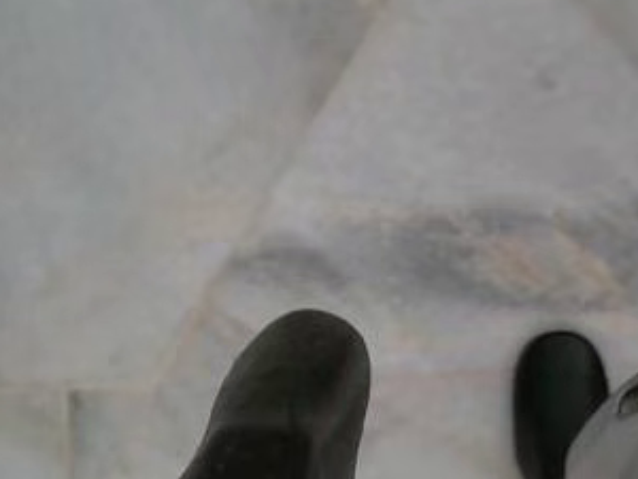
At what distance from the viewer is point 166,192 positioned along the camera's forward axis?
683 millimetres

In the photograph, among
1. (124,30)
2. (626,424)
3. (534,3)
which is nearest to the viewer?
(626,424)

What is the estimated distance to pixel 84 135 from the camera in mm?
701

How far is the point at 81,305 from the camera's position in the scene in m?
0.687

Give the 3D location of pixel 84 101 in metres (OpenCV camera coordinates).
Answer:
(-0.173, -0.101, 0.704)

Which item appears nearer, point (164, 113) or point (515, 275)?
point (515, 275)

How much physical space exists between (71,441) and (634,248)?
17.54 inches

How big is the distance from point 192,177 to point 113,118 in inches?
2.97

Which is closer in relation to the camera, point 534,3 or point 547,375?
point 547,375

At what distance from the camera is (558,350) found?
602mm

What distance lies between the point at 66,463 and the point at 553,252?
0.398 m

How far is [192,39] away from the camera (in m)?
0.692

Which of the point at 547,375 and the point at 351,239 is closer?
the point at 547,375

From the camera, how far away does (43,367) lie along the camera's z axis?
68.7cm

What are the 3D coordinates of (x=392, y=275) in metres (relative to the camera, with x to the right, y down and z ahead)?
(0.055, 0.027, 0.644)

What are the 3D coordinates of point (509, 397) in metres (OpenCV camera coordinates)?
(0.139, 0.115, 0.617)

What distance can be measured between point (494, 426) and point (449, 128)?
22.2 cm

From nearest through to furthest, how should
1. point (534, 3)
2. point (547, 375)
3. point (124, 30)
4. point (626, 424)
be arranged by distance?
point (626, 424) < point (547, 375) < point (534, 3) < point (124, 30)

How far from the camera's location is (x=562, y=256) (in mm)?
622

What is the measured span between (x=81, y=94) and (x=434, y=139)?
0.269 meters

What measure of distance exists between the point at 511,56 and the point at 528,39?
0.058 feet

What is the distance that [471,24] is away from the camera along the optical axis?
2.145 ft

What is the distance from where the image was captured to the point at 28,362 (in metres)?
0.690
